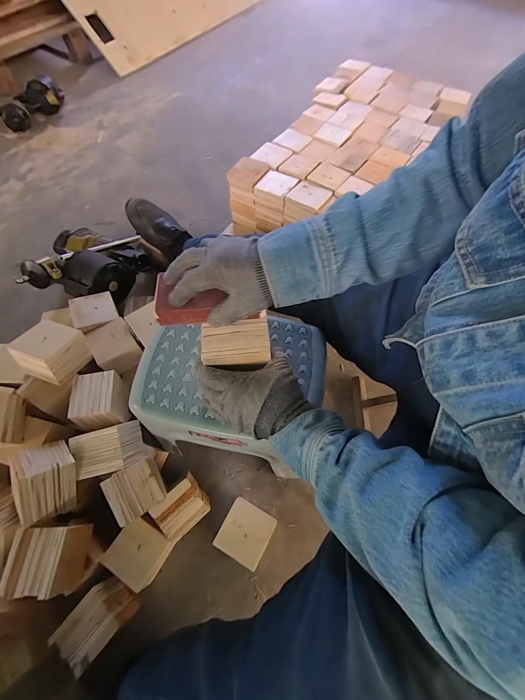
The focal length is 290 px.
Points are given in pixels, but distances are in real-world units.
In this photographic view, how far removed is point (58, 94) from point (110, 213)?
799 mm

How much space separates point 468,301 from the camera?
0.24 metres

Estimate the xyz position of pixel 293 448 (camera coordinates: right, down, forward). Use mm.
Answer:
(35, 110, 326)

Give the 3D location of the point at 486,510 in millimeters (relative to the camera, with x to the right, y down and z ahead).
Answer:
(165, 118, 213)

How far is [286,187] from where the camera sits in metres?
0.79

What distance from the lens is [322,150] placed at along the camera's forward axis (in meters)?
0.86

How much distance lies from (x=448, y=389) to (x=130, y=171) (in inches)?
56.58

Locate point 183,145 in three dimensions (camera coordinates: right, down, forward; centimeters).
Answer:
(-35.6, -91.7, 130.4)

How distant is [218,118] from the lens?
1.43 metres

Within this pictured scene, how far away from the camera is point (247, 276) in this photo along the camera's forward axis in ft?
1.08

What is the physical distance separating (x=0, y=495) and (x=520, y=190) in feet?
2.72

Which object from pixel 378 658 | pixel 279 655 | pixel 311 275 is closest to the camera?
pixel 378 658

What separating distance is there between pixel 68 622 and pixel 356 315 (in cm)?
73.8

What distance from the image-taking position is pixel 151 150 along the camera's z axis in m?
1.29

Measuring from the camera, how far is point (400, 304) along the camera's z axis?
0.41 meters

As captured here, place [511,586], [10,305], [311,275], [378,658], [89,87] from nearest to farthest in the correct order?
1. [511,586]
2. [378,658]
3. [311,275]
4. [10,305]
5. [89,87]

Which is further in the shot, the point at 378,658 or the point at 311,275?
the point at 311,275

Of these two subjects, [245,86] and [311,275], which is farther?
[245,86]

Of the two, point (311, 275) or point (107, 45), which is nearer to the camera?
point (311, 275)

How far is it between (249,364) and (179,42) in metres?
2.38

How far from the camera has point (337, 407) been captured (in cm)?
73.8

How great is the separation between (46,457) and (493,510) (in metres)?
0.64

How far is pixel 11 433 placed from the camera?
547 mm
